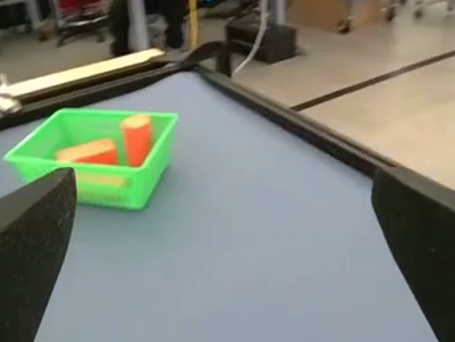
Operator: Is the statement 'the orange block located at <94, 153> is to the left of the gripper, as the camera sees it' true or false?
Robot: True.
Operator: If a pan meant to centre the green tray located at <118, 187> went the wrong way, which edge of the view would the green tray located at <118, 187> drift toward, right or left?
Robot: Left.
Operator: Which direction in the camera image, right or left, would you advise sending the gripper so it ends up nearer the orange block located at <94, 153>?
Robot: Left.
